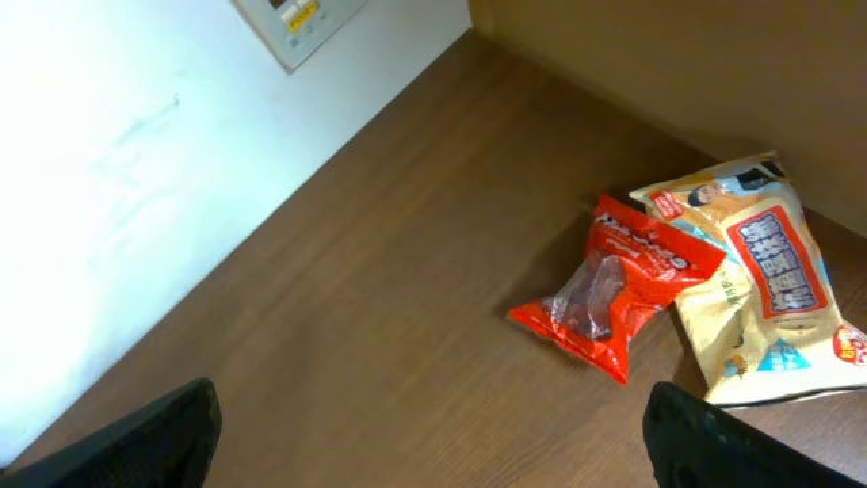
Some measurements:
<question>Would cropping away the left half of this picture keep the pale yellow printed snack bag located at x=780, y=351 in view?</question>
<answer>Yes.</answer>
<question>If the pale yellow printed snack bag located at x=780, y=351 were shoved to the right across the picture, would it head toward the middle or the edge?</question>
<answer>The edge.</answer>
